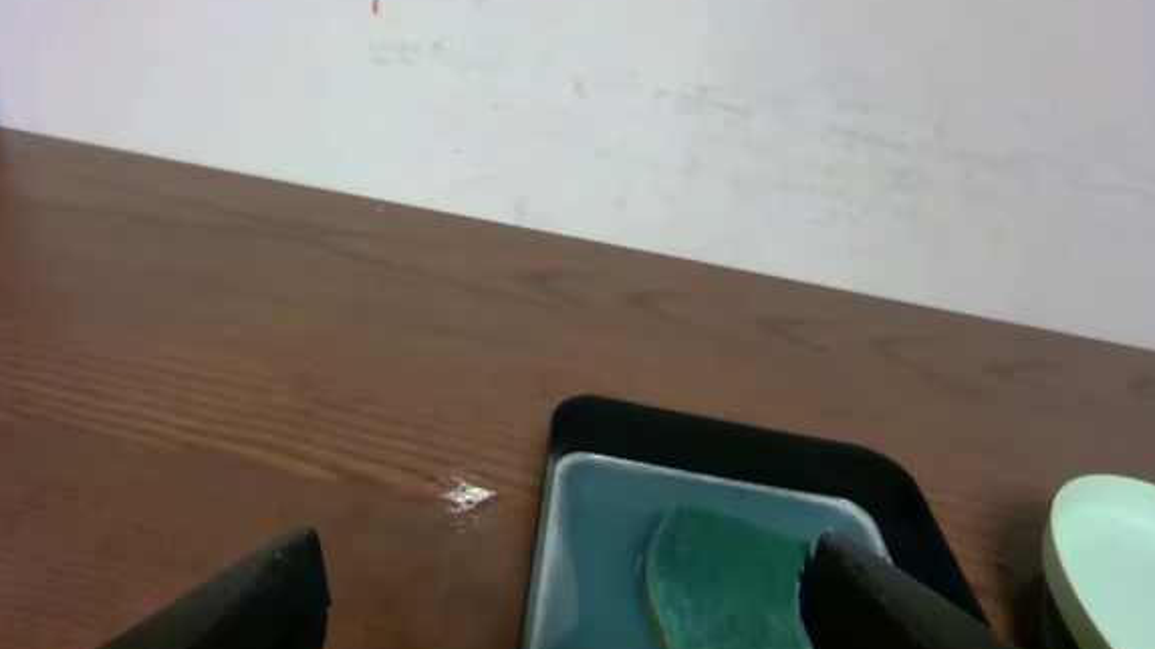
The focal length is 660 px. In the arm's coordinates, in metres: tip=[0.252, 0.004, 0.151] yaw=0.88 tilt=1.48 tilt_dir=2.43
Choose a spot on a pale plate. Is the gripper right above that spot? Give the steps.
Pale plate: pixel (1123, 543)
Where the gripper would land: below the picture
Error right in the picture ≈ 0.324 m
Error up in the picture ≈ 0.170 m
Picture right, in the arm's axes = (cos(yaw), sin(yaw)) = (cos(0.88), sin(0.88)) = (0.637, 0.771)
Picture up, in the arm's axes = (-sin(yaw), cos(yaw)) = (-0.771, 0.637)
Move = error right × picture right + error up × picture up = 0.324 × (0.637, 0.771) + 0.170 × (-0.771, 0.637) = (0.075, 0.358) m
Target = tip + move = (0.252, 0.004) + (0.075, 0.358) = (0.327, 0.362) m
Length of the move = √(0.075² + 0.358²) = 0.366 m
Lined up (within 0.02 m)? 0.366 ≥ 0.02, so no
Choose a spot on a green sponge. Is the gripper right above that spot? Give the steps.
Green sponge: pixel (726, 567)
Where the gripper would land: below the picture
Error right in the picture ≈ 0.094 m
Error up in the picture ≈ 0.120 m
Picture right, in the arm's axes = (cos(yaw), sin(yaw)) = (cos(0.88), sin(0.88)) = (0.637, 0.771)
Picture up, in the arm's axes = (-sin(yaw), cos(yaw)) = (-0.771, 0.637)
Move = error right × picture right + error up × picture up = 0.094 × (0.637, 0.771) + 0.120 × (-0.771, 0.637) = (-0.033, 0.149) m
Target = tip + move = (0.252, 0.004) + (-0.033, 0.149) = (0.219, 0.153) m
Length of the move = √((-0.033)² + 0.149²) = 0.153 m
Lined up (within 0.02 m)? 0.153 ≥ 0.02, so no
